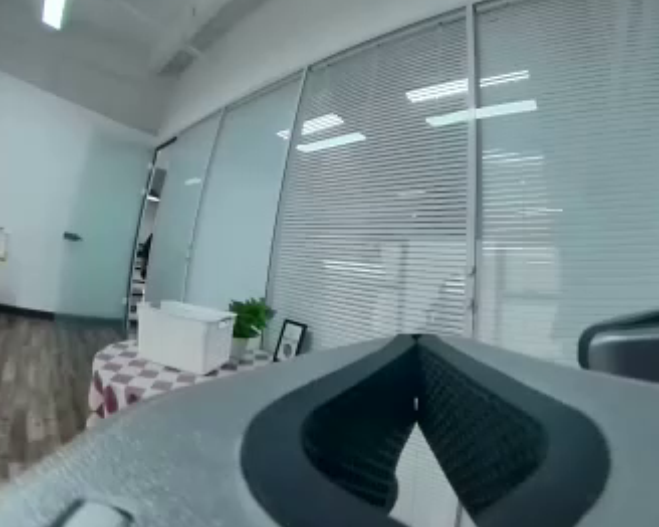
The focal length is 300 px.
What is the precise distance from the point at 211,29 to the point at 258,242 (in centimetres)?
276.0

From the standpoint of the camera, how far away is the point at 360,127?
136.7 centimetres

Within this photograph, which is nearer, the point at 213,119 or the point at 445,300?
the point at 445,300

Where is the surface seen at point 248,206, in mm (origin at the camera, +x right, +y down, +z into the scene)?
(-519, -345, 1952)

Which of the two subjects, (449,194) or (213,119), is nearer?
(449,194)

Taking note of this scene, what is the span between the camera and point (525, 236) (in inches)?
32.28

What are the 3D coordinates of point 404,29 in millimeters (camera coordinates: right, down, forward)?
(319, -1178, 1214)

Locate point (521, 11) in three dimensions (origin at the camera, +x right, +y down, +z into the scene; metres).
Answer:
(0.741, -1.034, 0.796)

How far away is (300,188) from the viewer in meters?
1.623

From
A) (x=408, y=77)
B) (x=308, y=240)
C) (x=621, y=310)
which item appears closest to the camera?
(x=621, y=310)

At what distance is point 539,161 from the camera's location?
784 mm

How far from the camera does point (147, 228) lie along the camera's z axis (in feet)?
13.052

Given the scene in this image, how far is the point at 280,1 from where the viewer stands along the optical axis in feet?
7.117

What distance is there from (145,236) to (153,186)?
650 mm

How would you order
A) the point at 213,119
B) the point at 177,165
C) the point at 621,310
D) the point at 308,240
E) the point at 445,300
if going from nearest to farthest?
the point at 621,310 → the point at 445,300 → the point at 308,240 → the point at 213,119 → the point at 177,165

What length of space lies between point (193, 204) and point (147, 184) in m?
1.947

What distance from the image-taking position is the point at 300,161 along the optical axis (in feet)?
5.423

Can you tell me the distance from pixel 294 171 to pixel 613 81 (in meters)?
1.567

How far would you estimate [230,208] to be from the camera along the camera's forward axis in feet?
6.929

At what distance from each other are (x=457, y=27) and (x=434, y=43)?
13.2 cm

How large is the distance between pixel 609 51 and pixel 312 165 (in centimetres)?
145.8

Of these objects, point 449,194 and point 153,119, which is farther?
point 153,119

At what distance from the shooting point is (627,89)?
0.551 metres
